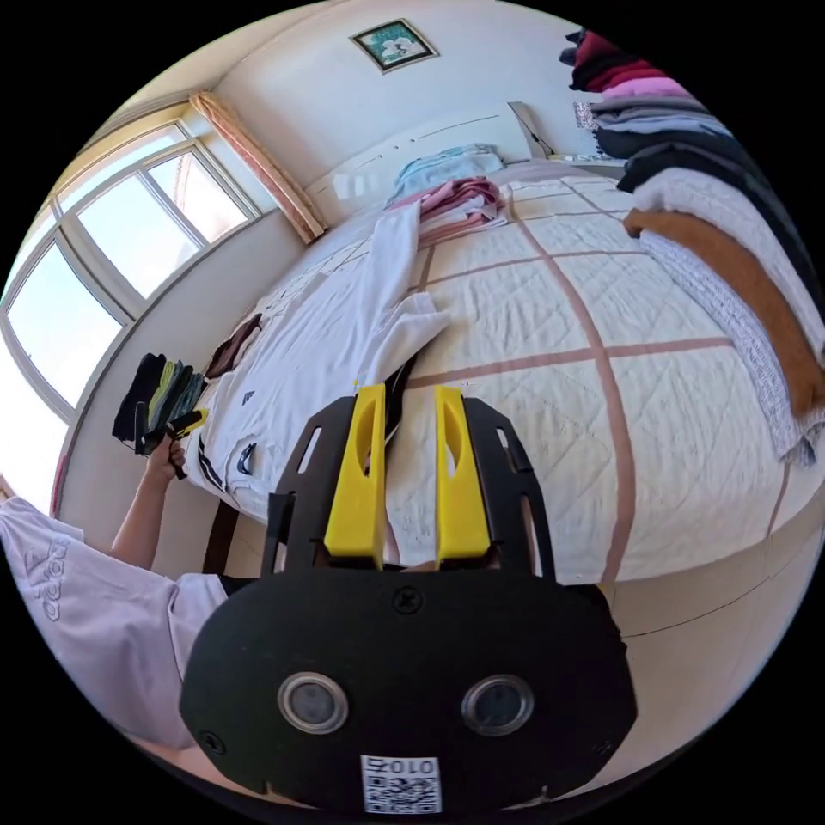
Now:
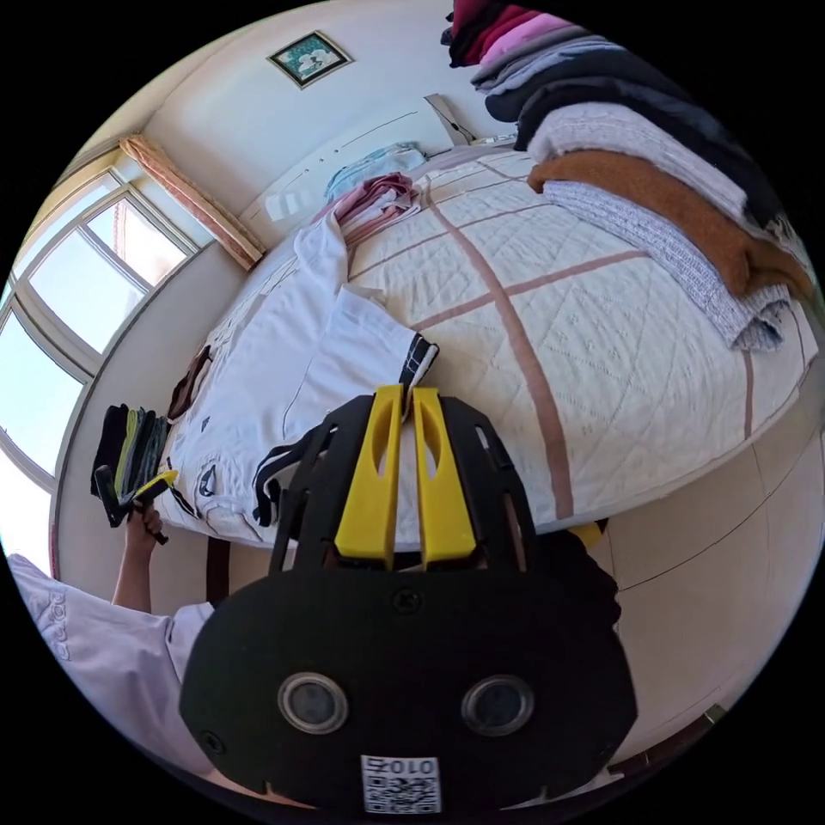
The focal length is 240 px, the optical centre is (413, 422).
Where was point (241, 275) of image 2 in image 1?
[299, 247]
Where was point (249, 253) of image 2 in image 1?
[311, 227]
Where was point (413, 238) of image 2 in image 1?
[501, 255]
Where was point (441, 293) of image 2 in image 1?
[538, 332]
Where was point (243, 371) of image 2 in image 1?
[297, 353]
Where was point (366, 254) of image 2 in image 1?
[446, 259]
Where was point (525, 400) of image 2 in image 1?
[611, 476]
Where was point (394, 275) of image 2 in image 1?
[482, 294]
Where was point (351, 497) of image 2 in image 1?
moved
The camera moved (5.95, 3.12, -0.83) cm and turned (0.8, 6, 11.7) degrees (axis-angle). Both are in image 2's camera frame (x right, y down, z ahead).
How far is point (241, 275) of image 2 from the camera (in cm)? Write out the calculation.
Match in image 1: (299, 247)
Lens distortion: too large to triangulate
Depth: about 184.7 cm
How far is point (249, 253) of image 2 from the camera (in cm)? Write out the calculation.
Match in image 1: (311, 227)
Lens distortion: too large to triangulate
Depth: about 178.5 cm
